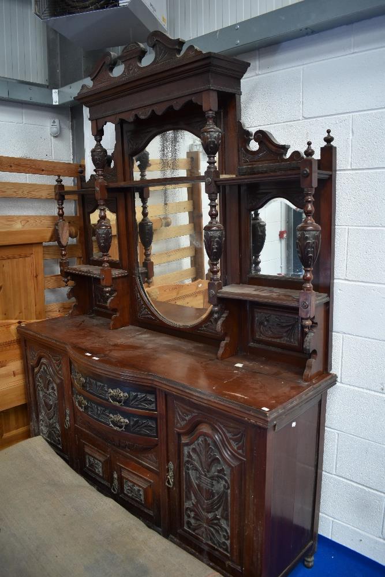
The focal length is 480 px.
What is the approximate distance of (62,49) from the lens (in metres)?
2.95

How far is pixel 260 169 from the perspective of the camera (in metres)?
1.86

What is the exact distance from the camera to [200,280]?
6.91 feet

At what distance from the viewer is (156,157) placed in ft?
7.29

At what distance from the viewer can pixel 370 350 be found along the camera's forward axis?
1814 millimetres

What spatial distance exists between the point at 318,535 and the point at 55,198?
7.22ft

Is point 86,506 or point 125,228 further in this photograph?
point 125,228

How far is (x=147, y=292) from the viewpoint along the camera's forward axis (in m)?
2.43

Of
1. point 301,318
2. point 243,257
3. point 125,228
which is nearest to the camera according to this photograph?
point 301,318

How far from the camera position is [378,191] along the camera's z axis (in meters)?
1.72

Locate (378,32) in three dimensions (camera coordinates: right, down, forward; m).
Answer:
(0.63, -0.87, 1.64)

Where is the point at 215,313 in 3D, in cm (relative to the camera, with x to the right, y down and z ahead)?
(9, 10, 195)

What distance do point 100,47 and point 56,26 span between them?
307 mm

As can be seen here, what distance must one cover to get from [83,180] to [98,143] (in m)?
0.47

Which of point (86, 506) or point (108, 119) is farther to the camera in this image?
point (108, 119)

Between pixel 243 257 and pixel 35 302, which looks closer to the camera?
pixel 243 257

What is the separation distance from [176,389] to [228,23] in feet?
5.24

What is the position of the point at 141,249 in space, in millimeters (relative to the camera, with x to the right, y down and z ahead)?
(-256, -194, 2404)

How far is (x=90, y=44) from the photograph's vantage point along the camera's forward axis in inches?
101

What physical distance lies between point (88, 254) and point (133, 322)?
1.85 ft

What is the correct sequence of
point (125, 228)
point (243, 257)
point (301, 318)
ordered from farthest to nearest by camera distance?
point (125, 228) > point (243, 257) > point (301, 318)

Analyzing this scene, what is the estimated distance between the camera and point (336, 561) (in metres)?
1.96

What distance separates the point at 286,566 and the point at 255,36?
2.02 m
